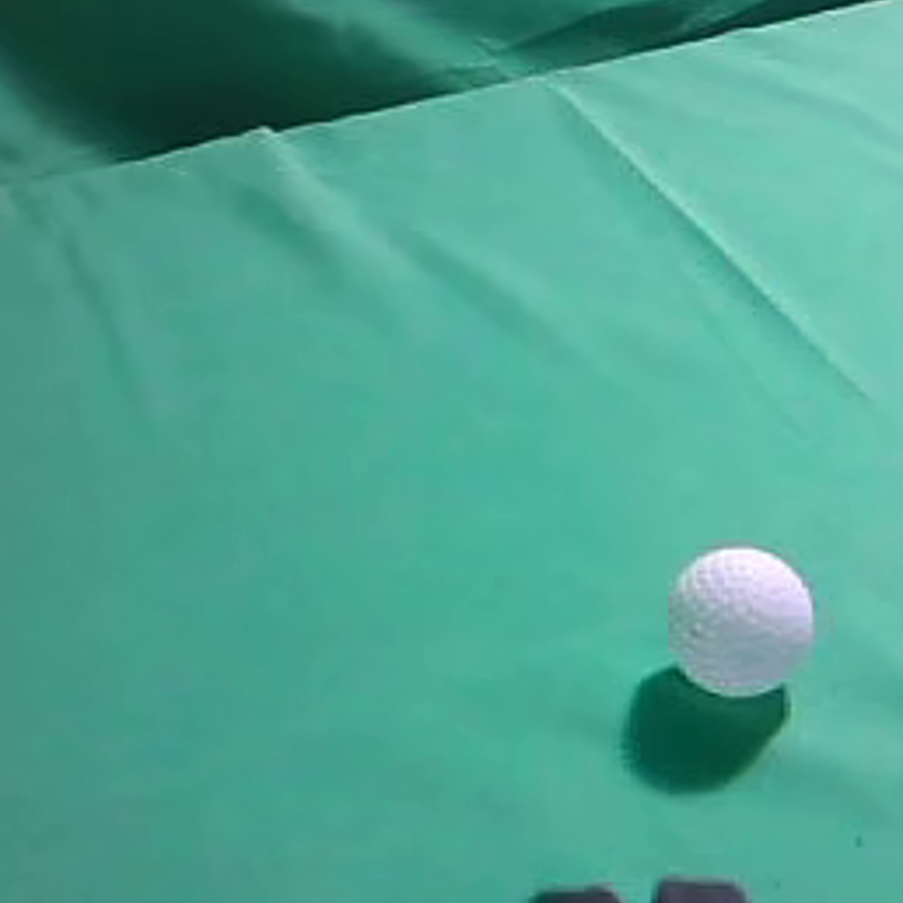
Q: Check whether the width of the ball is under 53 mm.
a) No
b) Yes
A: b)
